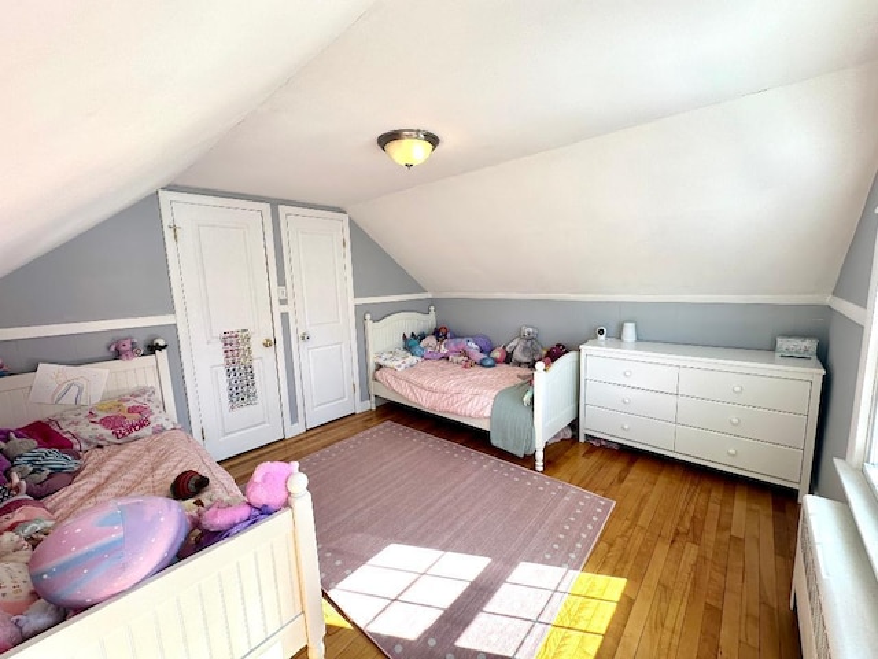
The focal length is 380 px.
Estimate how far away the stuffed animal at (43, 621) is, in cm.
93.1
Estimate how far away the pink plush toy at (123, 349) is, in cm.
251.6
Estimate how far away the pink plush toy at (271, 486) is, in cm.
129.6
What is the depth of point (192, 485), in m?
1.575
